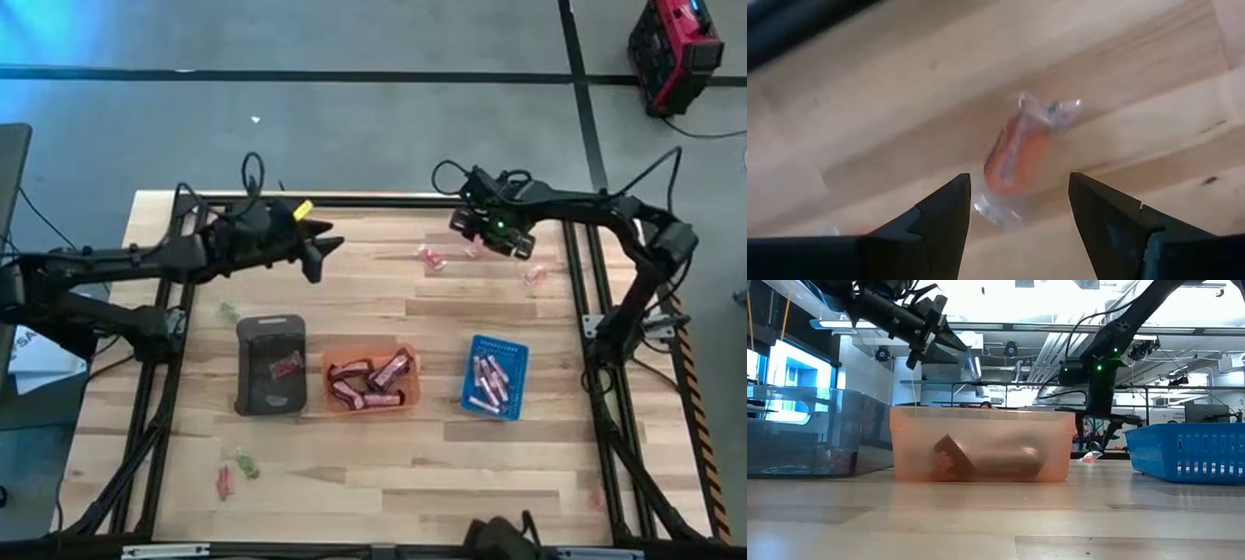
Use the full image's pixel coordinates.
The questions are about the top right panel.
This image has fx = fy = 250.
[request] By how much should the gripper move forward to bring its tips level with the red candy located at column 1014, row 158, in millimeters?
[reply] 30
